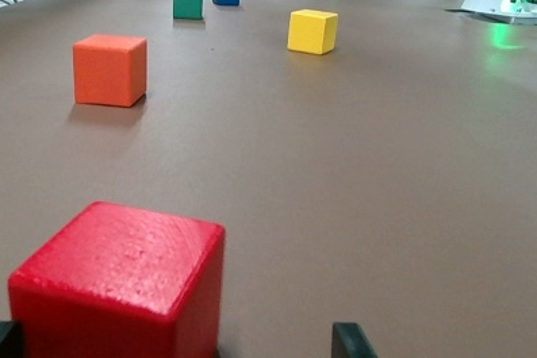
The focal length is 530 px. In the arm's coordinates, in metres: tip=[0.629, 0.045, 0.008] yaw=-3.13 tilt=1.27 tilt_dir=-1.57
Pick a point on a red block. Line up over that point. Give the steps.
Red block: pixel (115, 300)
Spot straight below the gripper: (178, 334)
Error right in the picture ≈ -0.014 m
Error up in the picture ≈ -0.024 m, ignoring height (the point only appears above the landing spot because of the viewpoint)
Picture right, in the arm's axes = (cos(yaw), sin(yaw)) = (cos(-3.13), sin(-3.13)) = (-1.000, -0.012)
Picture up, in the arm's axes = (-sin(yaw), cos(yaw)) = (0.012, -1.000)
Move = error right · picture right + error up · picture up = -0.014 · (-1.000, -0.012) + (-0.024) · (0.012, -1.000) = (0.014, 0.024) m
Goal = tip + move = (0.629, 0.045) + (0.014, 0.024) = (0.643, 0.069) m
Distance to move = √(0.014² + 0.024²) = 0.028 m
Lined up before the move (within 0.02 m)? 0.028 ≥ 0.02, so no
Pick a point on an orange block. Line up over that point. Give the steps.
Orange block: pixel (108, 62)
Spot straight below the gripper: (178, 334)
Error right in the picture ≈ -0.071 m
Error up in the picture ≈ 0.279 m
Picture right, in the arm's axes = (cos(yaw), sin(yaw)) = (cos(-3.13), sin(-3.13)) = (-1.000, -0.012)
Picture up, in the arm's axes = (-sin(yaw), cos(yaw)) = (0.012, -1.000)
Move = error right · picture right + error up · picture up = -0.071 · (-1.000, -0.012) + 0.279 · (0.012, -1.000) = (0.074, -0.278) m
Goal = tip + move = (0.629, 0.045) + (0.074, -0.278) = (0.703, -0.233) m
Distance to move = √(0.074² + (-0.278)²) = 0.288 m
Lined up before the move (within 0.02 m)? 0.288 ≥ 0.02, so no
